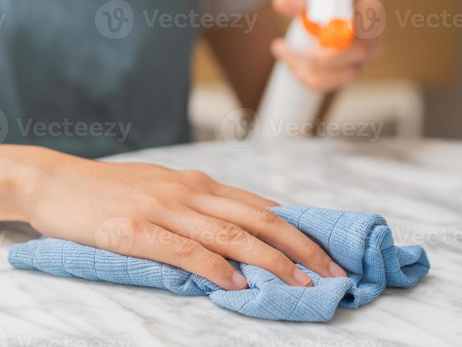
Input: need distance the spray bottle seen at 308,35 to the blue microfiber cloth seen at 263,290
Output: approximately 36.8 cm
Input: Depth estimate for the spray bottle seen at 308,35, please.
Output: approximately 83.6 cm
